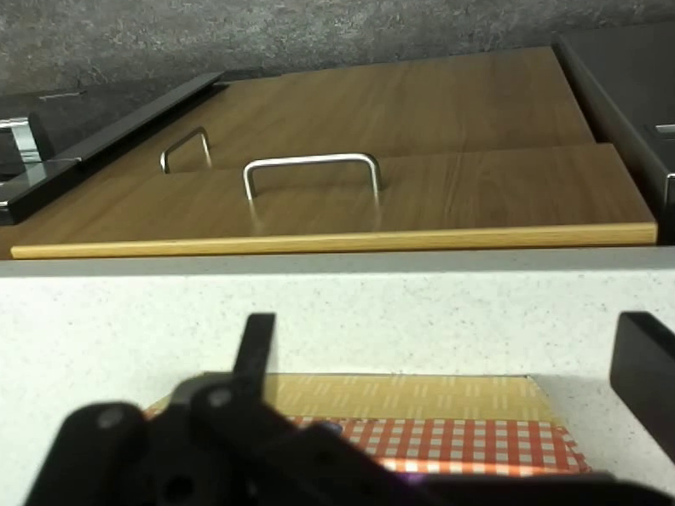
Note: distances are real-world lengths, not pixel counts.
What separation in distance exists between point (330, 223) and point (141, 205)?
18.6 cm

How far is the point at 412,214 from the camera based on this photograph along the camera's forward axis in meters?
0.42

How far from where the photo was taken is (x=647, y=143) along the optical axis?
42.9cm

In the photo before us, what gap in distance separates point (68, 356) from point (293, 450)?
0.42 metres

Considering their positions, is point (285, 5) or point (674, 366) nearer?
point (674, 366)

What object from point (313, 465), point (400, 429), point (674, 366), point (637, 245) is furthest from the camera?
point (637, 245)

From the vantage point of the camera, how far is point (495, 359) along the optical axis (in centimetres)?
38.6

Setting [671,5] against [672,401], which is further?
[671,5]

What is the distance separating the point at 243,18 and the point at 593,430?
101.7 cm

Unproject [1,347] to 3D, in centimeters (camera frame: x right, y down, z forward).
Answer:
(-25.6, 7.2, 47.0)

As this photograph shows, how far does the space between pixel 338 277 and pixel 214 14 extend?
3.149 feet

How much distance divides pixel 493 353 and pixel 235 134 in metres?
0.49

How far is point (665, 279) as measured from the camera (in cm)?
33.7

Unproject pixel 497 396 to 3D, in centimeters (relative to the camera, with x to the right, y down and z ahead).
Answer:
(9.1, 8.2, 35.9)

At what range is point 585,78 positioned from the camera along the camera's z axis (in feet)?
2.25

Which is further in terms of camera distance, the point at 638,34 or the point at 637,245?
the point at 638,34

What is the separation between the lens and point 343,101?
33.61 inches

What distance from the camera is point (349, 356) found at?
1.341ft

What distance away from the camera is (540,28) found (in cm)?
108.3

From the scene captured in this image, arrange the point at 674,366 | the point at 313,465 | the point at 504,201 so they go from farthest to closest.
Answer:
1. the point at 504,201
2. the point at 674,366
3. the point at 313,465

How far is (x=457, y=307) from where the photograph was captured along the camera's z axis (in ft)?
1.23

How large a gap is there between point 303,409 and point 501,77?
643mm

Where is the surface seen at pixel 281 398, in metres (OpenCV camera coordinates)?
(-0.034, 0.089, 0.379)
